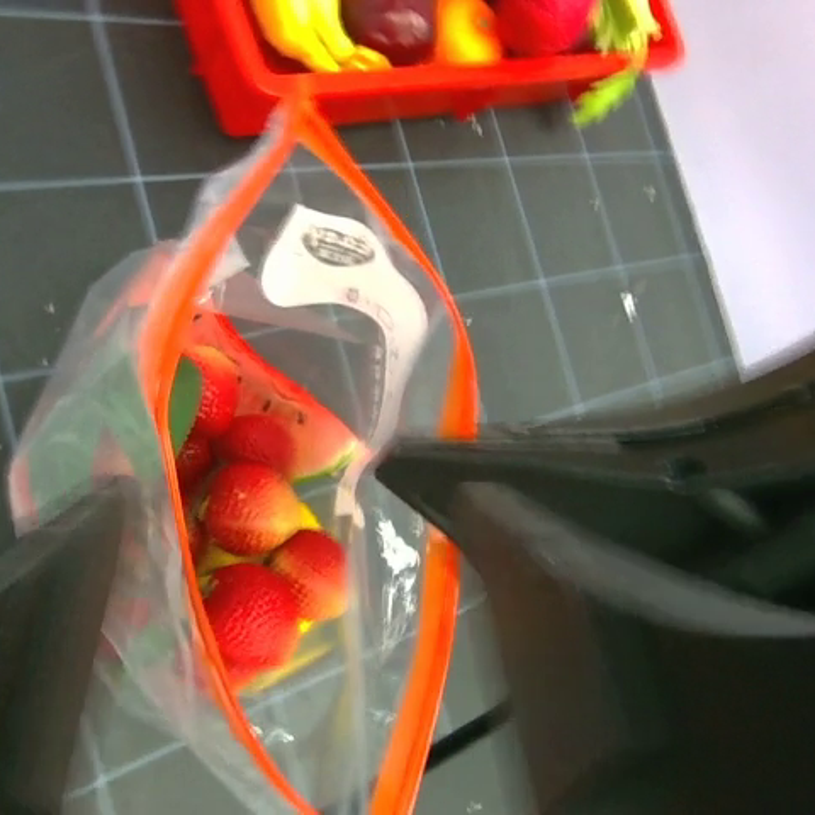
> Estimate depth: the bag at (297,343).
About 43.1cm.
